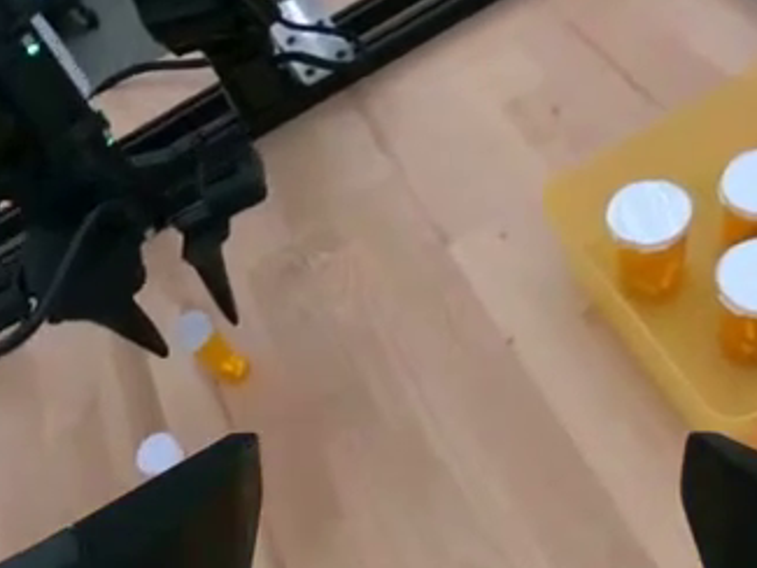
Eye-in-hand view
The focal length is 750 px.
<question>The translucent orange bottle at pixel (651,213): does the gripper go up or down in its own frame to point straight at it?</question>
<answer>Down.</answer>
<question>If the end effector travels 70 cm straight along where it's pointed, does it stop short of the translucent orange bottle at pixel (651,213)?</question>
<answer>No.</answer>
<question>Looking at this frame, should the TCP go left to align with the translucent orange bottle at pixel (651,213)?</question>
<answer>No.</answer>
